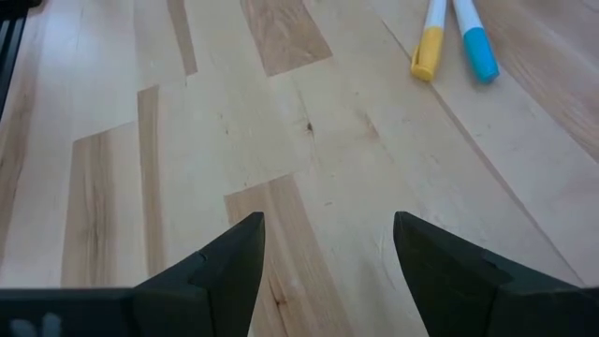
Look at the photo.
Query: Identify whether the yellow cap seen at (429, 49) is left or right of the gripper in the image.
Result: right
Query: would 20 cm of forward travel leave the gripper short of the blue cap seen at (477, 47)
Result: no
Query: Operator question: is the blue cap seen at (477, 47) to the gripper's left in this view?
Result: no
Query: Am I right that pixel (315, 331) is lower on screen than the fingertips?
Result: yes
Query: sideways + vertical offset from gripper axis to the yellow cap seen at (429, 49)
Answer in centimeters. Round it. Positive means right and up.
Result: [7, 6]
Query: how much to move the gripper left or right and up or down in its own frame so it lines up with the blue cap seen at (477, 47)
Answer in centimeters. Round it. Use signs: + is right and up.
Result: [9, 6]
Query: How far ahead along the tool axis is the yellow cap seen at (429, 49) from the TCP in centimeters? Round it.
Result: 10
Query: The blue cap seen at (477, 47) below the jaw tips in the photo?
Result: no
